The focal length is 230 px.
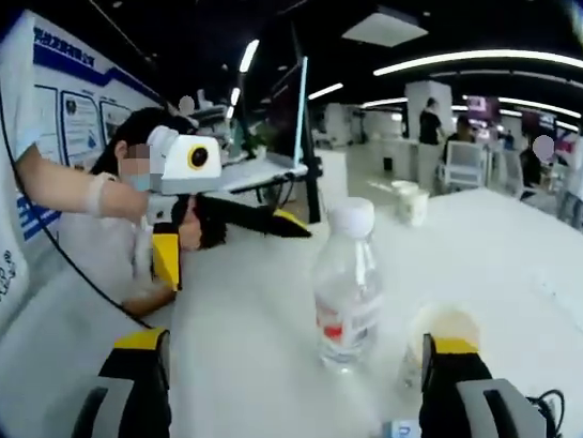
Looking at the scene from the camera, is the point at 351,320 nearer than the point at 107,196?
Yes

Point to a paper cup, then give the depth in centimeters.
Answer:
(446, 322), 15.3 centimeters

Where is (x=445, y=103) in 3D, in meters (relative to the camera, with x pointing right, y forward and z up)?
(3.366, 3.677, 2.632)

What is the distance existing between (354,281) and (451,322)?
11.1cm

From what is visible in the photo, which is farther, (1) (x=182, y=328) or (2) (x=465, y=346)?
(1) (x=182, y=328)

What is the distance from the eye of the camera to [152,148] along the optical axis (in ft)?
0.68

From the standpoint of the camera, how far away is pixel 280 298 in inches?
12.78

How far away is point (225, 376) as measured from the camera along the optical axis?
20.1cm

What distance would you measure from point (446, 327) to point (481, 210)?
2.007ft

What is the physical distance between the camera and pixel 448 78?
134.61 inches

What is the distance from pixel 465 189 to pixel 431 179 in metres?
0.78

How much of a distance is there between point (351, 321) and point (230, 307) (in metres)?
0.22

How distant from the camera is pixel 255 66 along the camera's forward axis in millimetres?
3683

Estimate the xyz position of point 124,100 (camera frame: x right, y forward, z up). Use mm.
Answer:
(-2233, 2128, 1661)

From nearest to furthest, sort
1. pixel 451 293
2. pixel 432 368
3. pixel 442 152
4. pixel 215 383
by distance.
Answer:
pixel 432 368 → pixel 215 383 → pixel 451 293 → pixel 442 152

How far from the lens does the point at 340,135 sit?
4766mm

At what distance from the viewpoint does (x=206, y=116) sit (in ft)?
11.96

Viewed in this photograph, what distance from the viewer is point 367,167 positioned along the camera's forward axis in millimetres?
4591

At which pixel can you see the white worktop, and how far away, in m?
(260, 402), 0.170 m

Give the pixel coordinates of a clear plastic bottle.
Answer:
(348, 284)
